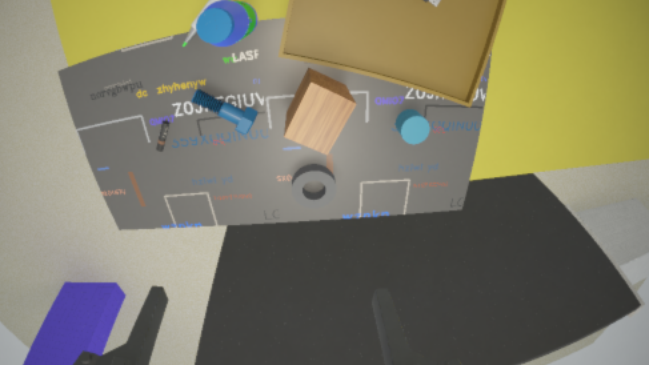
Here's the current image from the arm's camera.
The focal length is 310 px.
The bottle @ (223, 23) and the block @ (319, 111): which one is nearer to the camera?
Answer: The bottle is nearer the lens.
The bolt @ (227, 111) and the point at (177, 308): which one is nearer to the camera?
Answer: The bolt @ (227, 111) is nearer the lens.
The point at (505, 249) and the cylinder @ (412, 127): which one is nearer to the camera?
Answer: The cylinder @ (412, 127) is nearer the lens.
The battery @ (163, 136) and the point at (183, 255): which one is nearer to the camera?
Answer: The battery @ (163, 136) is nearer the lens.
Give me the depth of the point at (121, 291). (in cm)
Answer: The point at (121, 291) sits about 175.3 centimeters away.
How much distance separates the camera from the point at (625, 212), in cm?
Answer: Depth: 156.5 centimeters.
